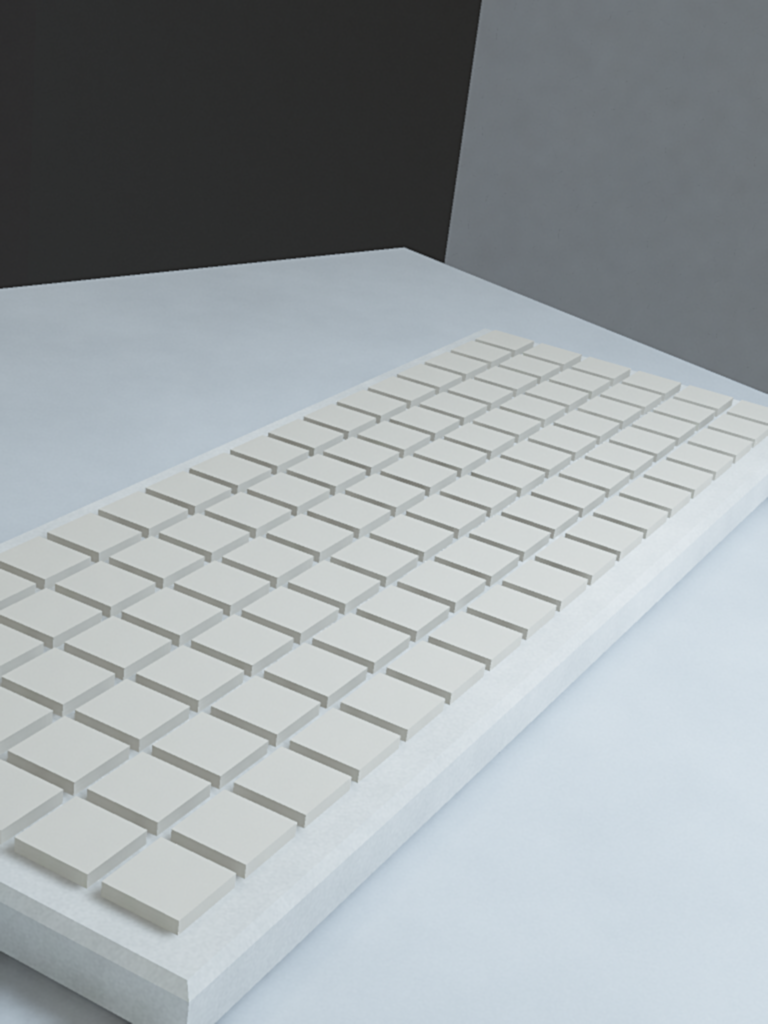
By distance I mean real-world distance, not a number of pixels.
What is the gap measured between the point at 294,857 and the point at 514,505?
0.560 ft

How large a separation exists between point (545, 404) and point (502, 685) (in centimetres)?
18.2

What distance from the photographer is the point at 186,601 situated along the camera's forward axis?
35.4cm

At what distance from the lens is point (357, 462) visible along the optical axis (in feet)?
1.45

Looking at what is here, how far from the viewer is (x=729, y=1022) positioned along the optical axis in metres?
0.27

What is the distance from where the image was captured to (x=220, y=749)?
301mm

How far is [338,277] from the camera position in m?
0.68

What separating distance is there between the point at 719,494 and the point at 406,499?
0.10 meters

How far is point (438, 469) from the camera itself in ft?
1.46

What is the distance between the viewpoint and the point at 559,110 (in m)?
2.56

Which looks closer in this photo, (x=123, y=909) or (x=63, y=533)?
(x=123, y=909)

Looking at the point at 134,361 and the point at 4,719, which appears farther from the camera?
the point at 134,361

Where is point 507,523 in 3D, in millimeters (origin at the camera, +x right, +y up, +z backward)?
(33, -3, -417)

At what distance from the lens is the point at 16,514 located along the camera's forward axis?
424 millimetres

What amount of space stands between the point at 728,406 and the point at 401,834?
0.909 ft

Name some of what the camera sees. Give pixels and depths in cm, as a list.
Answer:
- keyboard (324, 648): 34.5 cm

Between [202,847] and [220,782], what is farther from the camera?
[220,782]

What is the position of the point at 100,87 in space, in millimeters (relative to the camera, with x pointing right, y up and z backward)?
(-222, 332, -1232)
